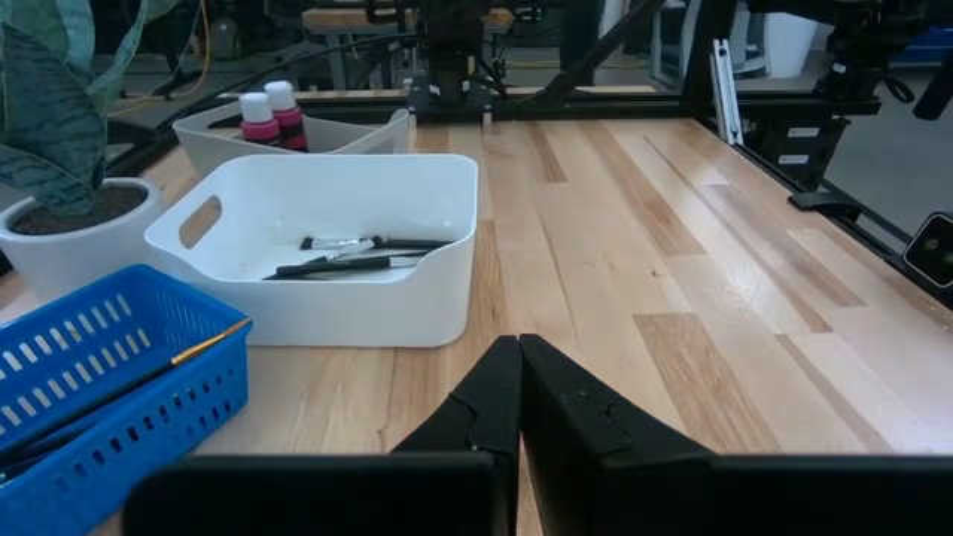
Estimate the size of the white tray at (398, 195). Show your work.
Actual size ≈ 18.0 cm
Opposite edges: (154, 250), (472, 250)
Apparent size = 472 − 154 = 318 px
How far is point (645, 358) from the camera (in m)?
0.308
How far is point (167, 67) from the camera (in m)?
4.206
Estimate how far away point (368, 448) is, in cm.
25.4
